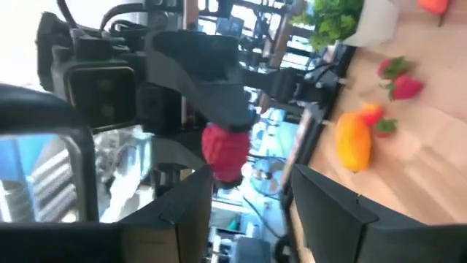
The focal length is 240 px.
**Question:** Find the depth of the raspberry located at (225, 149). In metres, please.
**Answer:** 0.102 m

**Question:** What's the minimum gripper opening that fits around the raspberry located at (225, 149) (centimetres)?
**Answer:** 2.1 cm

